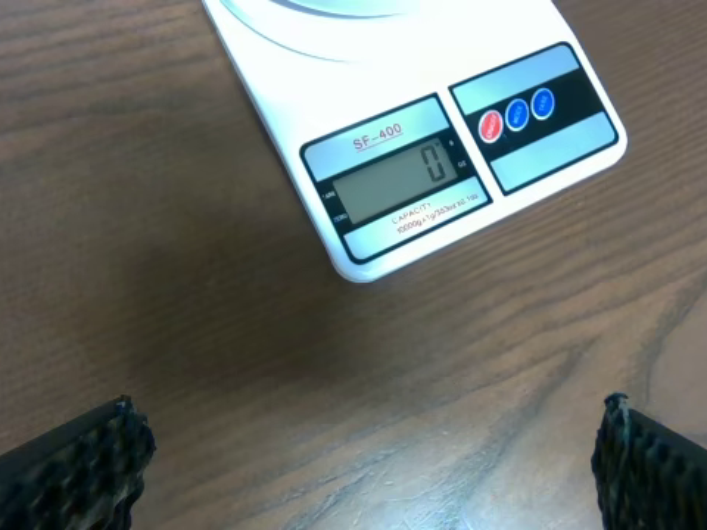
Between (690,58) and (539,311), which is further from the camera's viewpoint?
(690,58)

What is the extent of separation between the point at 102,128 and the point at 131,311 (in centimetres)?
8.5

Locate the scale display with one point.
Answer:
[398, 177]

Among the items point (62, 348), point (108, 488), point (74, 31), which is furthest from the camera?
point (74, 31)

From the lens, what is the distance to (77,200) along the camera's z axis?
0.685ft

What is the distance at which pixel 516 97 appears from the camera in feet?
0.699

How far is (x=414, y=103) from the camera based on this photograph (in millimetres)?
207

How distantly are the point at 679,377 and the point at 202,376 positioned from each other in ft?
0.670

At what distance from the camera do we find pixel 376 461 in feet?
0.617

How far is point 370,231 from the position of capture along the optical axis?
0.196 meters

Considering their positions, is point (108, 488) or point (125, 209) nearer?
point (108, 488)

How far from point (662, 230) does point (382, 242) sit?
138 millimetres

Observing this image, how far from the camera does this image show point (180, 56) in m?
0.230

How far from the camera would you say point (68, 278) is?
0.200 meters

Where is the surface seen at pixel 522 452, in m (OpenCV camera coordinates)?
(0.069, 0.077, 0.191)

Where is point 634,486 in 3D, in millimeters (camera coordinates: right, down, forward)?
(51, 40, 84)

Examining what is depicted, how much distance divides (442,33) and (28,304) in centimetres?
21.0

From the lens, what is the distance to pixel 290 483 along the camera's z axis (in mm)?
184
